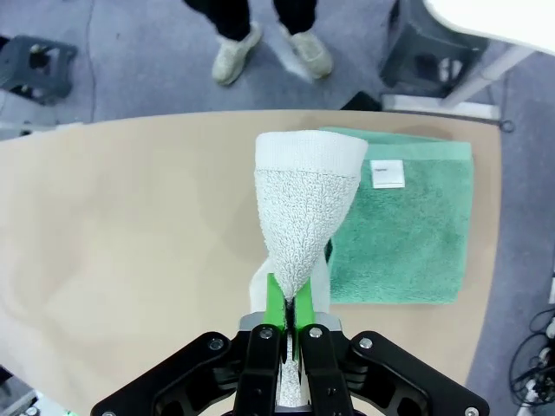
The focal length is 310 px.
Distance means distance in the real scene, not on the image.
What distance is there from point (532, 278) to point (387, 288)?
1303 mm

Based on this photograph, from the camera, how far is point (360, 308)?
350 mm

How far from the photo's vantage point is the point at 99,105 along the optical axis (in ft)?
4.547

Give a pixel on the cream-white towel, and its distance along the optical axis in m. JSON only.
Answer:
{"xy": [303, 200], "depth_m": 0.129}

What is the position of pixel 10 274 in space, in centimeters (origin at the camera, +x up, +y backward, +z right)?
(-12.7, -48.0, -56.5)

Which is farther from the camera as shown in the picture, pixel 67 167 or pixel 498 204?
pixel 67 167

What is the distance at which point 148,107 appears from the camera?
1.331 metres

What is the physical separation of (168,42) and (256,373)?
156.6cm

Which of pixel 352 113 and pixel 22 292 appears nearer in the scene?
pixel 352 113

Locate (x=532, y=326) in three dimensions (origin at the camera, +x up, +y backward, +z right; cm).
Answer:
(-53.8, -108.2, 121.5)

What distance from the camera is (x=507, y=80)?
1.024 metres

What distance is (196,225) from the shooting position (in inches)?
14.95

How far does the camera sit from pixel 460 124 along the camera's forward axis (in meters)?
0.313

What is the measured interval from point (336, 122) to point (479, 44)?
0.733 meters

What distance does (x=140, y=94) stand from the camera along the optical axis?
4.376 feet

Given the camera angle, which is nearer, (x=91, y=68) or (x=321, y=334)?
(x=321, y=334)

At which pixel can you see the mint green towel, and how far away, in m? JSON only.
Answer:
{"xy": [407, 233], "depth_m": 0.304}

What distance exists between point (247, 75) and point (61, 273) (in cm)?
107.6

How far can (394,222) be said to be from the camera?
0.306m
